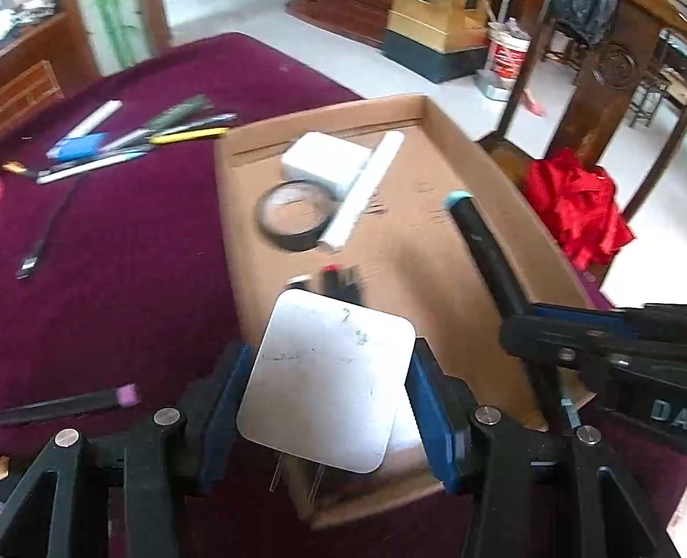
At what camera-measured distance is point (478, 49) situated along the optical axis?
174.7cm

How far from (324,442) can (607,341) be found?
0.321 ft

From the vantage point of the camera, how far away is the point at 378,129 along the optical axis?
327 mm

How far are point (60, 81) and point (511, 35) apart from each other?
2.31 metres

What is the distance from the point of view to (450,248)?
0.857 ft

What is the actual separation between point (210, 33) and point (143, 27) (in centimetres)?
181.8

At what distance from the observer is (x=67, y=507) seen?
42 millimetres

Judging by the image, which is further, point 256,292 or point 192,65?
point 192,65

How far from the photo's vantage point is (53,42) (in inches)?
23.08

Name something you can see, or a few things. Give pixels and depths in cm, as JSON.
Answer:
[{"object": "white rectangular box", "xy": [325, 157], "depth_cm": 27.6}, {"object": "pale blue cap", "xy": [457, 198], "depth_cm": 17.3}, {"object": "dark purple tablecloth", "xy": [129, 244], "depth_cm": 26.5}, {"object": "white stick", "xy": [363, 190], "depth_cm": 27.4}, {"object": "flat white plug-in charger block", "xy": [327, 386], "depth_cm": 10.1}, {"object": "shallow brown cardboard tray", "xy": [437, 244], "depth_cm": 26.3}]

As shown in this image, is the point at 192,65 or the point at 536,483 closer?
the point at 536,483

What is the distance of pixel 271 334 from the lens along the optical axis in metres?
0.10

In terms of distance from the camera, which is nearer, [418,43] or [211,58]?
[211,58]

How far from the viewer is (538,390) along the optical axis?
139 millimetres

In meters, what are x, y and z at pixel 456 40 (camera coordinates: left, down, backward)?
(-0.666, -1.335, -1.636)

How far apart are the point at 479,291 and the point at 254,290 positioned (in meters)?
0.16

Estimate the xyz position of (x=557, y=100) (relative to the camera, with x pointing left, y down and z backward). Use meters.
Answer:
(-1.444, -1.150, -1.853)

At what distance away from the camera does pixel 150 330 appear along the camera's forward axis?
0.23 meters
